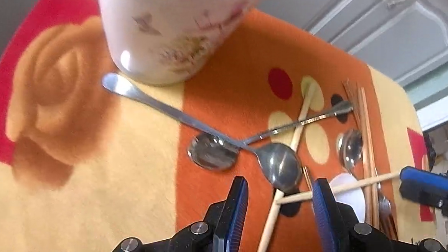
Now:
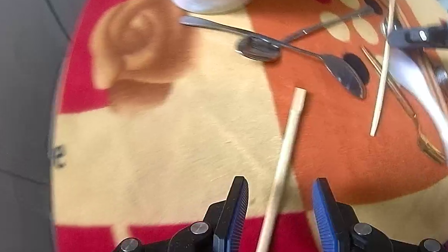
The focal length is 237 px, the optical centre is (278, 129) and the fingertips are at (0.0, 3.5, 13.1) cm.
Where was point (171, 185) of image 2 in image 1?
out of view
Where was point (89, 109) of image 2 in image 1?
out of view
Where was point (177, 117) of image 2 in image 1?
[70, 211]
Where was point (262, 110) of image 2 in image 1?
[161, 231]
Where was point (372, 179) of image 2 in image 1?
out of view
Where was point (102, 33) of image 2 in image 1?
[26, 63]
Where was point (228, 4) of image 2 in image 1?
[164, 78]
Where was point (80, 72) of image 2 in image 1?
out of view
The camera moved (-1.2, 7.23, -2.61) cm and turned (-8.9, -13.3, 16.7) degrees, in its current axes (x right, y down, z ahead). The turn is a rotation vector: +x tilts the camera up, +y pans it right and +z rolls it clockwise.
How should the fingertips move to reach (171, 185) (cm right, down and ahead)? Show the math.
Match in image 1: out of view, so can't triangulate
Depth ≈ 13.9 cm
Right of the camera ≈ -7.0 cm
Down from the camera ≈ 3.6 cm
From the fingertips = (right, down, depth) − fingertips = (-7.0, 3.6, 13.9) − (0.0, 3.5, 13.1) = (-7.0, 0.1, 0.8) cm
If I closed now, would that point be between the fingertips? no
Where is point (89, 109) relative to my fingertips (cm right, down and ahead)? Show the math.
Match in image 1: out of view, so can't triangulate
Depth ≈ 13.8 cm
Right of the camera ≈ -14.5 cm
Down from the camera ≈ -1.5 cm
From the fingertips = (right, down, depth) − fingertips = (-14.5, -1.5, 13.8) − (0.0, 3.5, 13.1) = (-14.5, -5.0, 0.7) cm
If I closed now, would that point be between the fingertips? no
